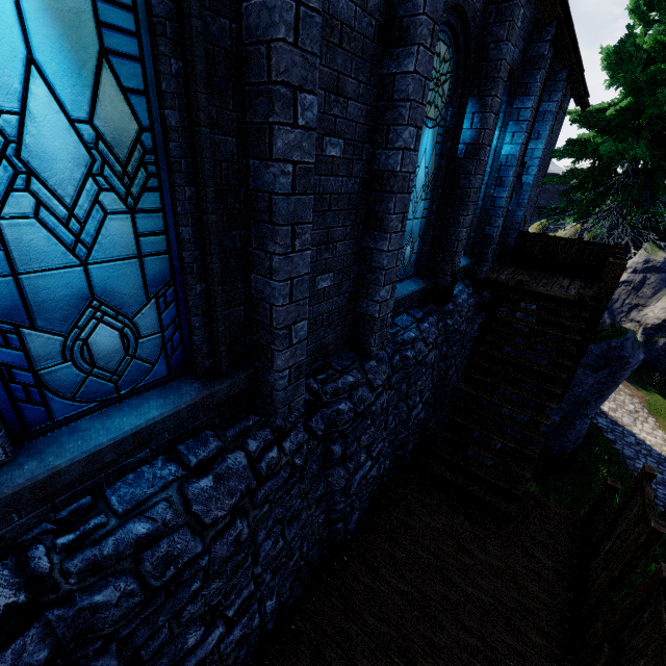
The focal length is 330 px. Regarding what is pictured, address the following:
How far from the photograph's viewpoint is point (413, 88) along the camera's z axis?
368 cm

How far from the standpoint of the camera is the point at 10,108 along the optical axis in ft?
5.68

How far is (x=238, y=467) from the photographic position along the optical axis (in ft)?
10.9

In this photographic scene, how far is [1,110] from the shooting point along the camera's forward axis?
1.71 meters

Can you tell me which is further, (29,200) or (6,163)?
(29,200)

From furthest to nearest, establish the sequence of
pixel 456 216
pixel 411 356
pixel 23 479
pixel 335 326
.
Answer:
pixel 456 216 > pixel 411 356 > pixel 335 326 > pixel 23 479

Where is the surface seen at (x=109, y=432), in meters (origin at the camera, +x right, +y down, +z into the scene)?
(-1.70, 0.76, 2.54)

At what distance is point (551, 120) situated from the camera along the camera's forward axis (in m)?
9.83

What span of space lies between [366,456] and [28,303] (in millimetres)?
4878

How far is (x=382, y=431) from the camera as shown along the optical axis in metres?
5.84

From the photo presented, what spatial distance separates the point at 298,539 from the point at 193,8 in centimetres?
539

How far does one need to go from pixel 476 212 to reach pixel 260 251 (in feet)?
24.3

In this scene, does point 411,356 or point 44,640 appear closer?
point 44,640

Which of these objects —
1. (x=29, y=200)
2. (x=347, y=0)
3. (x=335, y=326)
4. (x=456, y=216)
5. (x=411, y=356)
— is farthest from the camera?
(x=456, y=216)

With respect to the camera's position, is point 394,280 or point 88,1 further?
point 394,280

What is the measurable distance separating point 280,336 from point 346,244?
69.7 inches

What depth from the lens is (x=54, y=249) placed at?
81.1 inches

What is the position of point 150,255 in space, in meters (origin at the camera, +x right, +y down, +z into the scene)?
(-1.38, -0.59, 2.52)

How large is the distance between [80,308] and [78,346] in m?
0.27

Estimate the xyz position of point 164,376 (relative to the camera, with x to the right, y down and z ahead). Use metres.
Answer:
(-1.49, 0.38, 2.96)

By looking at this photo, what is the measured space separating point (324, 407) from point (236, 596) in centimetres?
227

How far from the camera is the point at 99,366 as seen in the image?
2.50 metres

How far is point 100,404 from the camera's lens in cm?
259
